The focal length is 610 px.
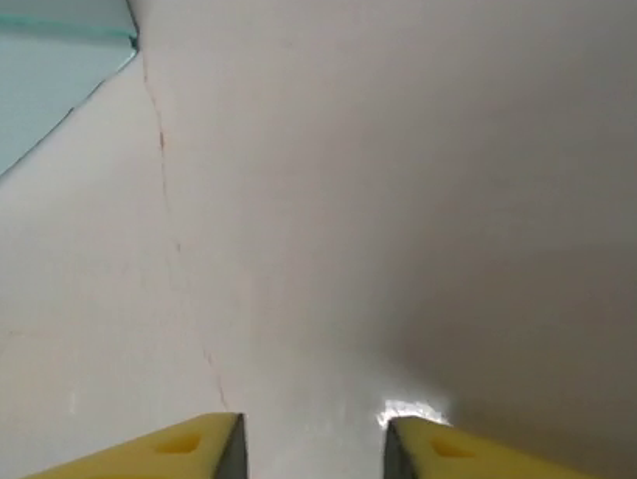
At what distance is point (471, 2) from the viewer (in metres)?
0.08

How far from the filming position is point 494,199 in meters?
0.09

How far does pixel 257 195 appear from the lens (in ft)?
0.38

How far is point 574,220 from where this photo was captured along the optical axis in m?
0.08

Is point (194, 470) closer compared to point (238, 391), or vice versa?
point (194, 470)

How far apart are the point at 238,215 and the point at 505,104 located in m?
0.06

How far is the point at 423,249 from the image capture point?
0.09m

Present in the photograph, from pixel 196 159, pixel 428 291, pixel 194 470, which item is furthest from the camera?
pixel 196 159

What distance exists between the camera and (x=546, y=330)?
85 millimetres

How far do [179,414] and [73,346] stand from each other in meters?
0.04

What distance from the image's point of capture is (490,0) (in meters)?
0.08

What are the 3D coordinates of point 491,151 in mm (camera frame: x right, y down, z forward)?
(24, -12, 85)

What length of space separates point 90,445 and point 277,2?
0.13m

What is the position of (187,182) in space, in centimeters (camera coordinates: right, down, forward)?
(-2.7, -1.2, 12.6)

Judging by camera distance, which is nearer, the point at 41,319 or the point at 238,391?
the point at 238,391

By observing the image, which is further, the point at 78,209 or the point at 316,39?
the point at 78,209

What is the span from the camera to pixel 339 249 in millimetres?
105

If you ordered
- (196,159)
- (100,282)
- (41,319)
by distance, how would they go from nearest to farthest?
1. (196,159)
2. (100,282)
3. (41,319)

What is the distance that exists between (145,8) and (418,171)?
0.236ft

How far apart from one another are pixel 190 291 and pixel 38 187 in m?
0.07

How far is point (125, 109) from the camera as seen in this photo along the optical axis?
0.14 m

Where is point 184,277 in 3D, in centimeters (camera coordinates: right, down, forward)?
(-2.9, 0.8, 13.2)

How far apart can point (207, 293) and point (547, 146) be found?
76mm
